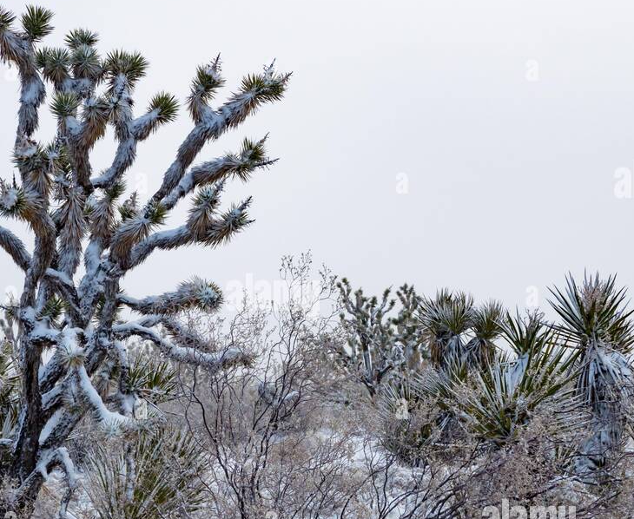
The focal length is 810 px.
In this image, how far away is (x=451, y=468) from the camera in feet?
18.8

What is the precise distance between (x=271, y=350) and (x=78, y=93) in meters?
4.57

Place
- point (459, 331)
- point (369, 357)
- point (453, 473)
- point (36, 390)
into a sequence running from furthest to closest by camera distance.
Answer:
point (369, 357), point (459, 331), point (36, 390), point (453, 473)

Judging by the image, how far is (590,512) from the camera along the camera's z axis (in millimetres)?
5515

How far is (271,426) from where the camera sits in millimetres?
6083

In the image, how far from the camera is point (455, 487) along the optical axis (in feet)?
17.8

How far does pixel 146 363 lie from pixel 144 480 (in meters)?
4.01

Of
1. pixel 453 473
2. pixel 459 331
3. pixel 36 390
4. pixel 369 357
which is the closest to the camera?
pixel 453 473

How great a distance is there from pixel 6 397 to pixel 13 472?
1.90 metres

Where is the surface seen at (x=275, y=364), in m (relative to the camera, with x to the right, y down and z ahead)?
(-0.34, 0.86, 6.53)

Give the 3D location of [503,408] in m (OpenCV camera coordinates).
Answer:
(1.77, 1.42, 7.75)

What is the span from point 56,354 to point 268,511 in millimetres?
4155

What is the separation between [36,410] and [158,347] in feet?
4.87

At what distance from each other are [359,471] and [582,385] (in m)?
3.97

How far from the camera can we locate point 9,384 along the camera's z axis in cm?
1034

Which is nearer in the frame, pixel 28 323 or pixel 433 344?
pixel 28 323

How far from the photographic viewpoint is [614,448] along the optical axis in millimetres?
7535

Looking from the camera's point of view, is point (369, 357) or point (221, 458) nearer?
point (221, 458)

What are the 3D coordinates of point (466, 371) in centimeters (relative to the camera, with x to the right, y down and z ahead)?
(191, 145, 1043)

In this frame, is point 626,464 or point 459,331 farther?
point 459,331

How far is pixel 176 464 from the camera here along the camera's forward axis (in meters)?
6.43

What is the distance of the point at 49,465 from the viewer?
840cm

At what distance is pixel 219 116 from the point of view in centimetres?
963
